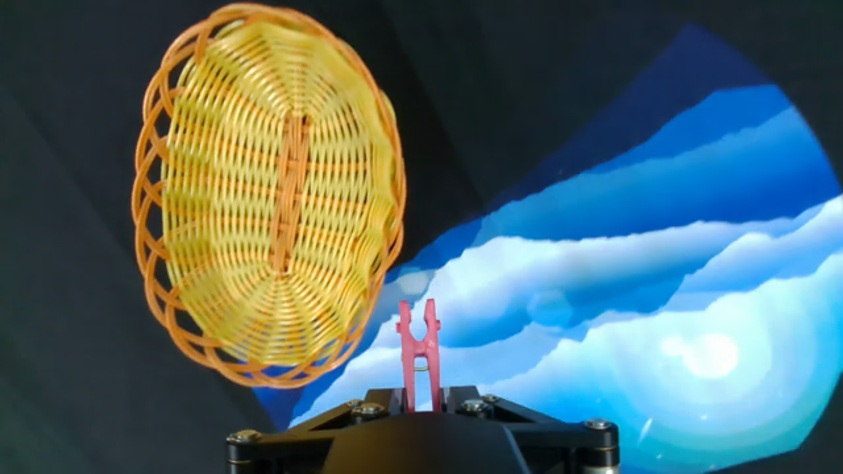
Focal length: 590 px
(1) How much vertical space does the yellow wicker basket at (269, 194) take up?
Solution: It stands 4.2 centimeters high.
